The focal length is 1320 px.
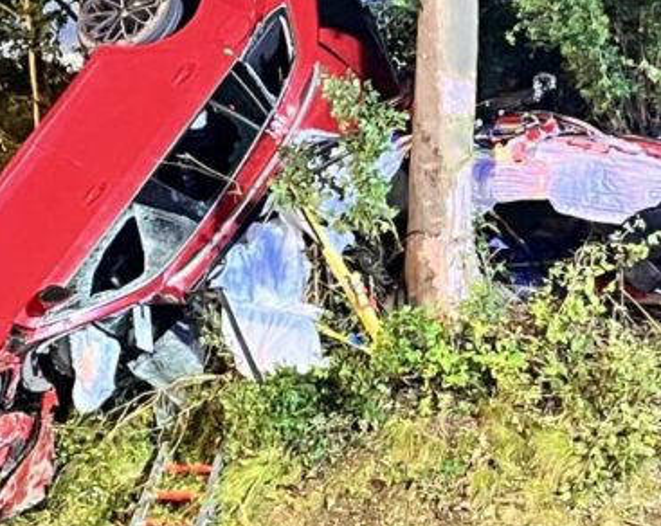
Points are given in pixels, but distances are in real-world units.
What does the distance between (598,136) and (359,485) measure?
2754mm

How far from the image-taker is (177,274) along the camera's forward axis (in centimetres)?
785

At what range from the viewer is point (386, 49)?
9.38 meters

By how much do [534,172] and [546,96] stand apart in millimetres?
1418

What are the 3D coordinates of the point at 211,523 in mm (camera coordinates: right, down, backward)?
(-670, 1468, -7469)

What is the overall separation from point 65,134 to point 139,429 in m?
1.85

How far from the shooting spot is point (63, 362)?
7.85 meters

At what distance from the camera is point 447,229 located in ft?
27.2

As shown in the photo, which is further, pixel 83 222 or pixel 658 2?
pixel 658 2

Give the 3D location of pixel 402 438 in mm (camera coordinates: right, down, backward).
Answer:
(421, 1026, -7726)

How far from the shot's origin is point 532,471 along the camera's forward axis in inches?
296

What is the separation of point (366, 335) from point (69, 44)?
412 centimetres

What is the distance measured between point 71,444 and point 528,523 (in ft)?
9.16

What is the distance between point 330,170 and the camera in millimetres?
8040

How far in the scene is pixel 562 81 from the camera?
9949 mm

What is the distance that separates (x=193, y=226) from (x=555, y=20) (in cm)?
292

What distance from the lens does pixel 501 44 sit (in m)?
10.1

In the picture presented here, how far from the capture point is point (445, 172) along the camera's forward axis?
323 inches

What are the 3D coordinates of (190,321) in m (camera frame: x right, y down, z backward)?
(-0.87, 0.36, -8.21)
